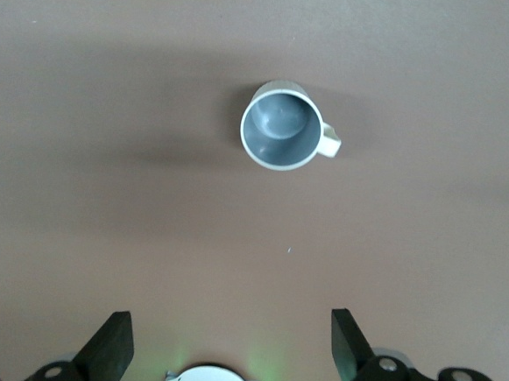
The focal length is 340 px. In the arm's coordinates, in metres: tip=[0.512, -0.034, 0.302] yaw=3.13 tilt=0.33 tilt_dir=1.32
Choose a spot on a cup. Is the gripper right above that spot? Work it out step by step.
Cup: at (283, 130)
Spot straight below the gripper: (259, 157)
Error right in the image ≈ 0.026 m
Error up in the image ≈ 0.011 m
Image right, in the arm's axes = (cos(yaw), sin(yaw)) = (cos(3.13), sin(3.13)) = (-1.000, 0.012)
Image up, in the arm's axes = (-sin(yaw), cos(yaw)) = (-0.012, -1.000)
Move = error right × image right + error up × image up = 0.026 × (-1.000, 0.012) + 0.011 × (-0.012, -1.000) = (-0.026, -0.011) m
New position = tip + move = (0.512, -0.034) + (-0.026, -0.011) = (0.486, -0.045) m
Distance to move = √((-0.026)² + (-0.011)²) = 0.028 m
Lined up (within 0.02 m)? 0.028 ≥ 0.02, so no
